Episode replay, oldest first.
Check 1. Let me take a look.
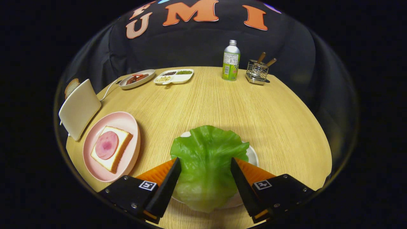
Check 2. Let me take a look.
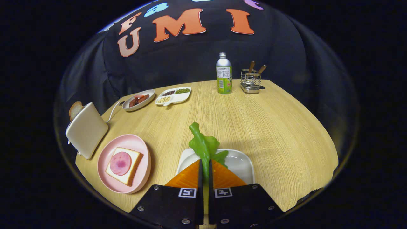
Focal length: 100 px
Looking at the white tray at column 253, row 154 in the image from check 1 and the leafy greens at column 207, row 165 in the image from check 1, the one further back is the white tray.
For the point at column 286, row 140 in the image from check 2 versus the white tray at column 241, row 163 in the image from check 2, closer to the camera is the white tray at column 241, row 163 in the image from check 2.
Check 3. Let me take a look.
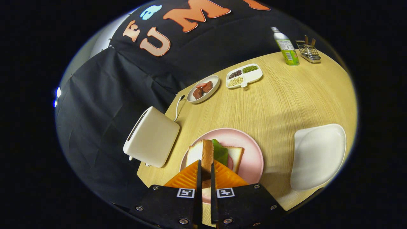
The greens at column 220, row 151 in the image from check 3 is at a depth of nineteen centimetres.
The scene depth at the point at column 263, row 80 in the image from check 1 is thirty-four centimetres.
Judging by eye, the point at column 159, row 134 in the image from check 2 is twenty-eight centimetres from the camera.
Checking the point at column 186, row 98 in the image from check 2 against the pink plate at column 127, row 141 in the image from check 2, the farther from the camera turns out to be the point at column 186, row 98 in the image from check 2.
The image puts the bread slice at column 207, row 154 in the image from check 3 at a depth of fourteen centimetres.
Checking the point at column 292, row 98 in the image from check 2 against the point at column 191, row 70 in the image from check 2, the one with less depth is the point at column 292, row 98 in the image from check 2.
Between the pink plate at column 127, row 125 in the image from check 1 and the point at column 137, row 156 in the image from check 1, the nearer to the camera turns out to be the point at column 137, row 156 in the image from check 1.
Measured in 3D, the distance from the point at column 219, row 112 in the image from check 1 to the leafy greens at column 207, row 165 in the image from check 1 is sixteen centimetres.
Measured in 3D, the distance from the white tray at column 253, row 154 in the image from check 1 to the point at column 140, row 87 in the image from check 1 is forty-eight centimetres.
